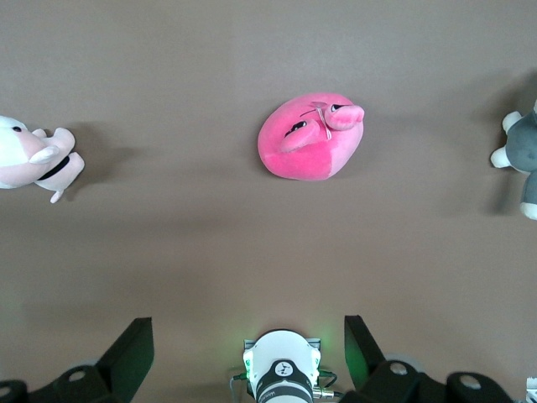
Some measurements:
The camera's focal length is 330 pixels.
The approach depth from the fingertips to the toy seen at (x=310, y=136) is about 13.3 in.
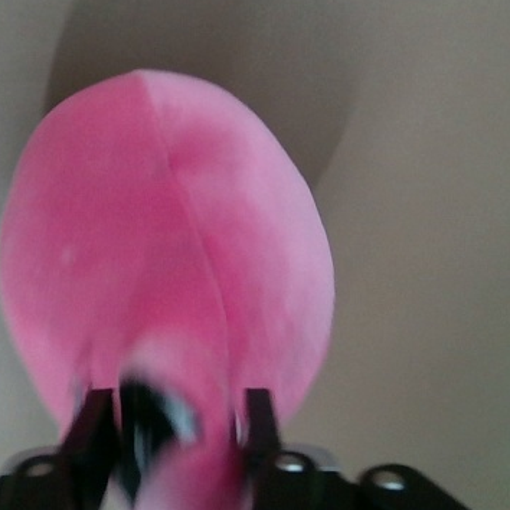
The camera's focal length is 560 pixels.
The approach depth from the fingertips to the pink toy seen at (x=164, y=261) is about 0.5 in.
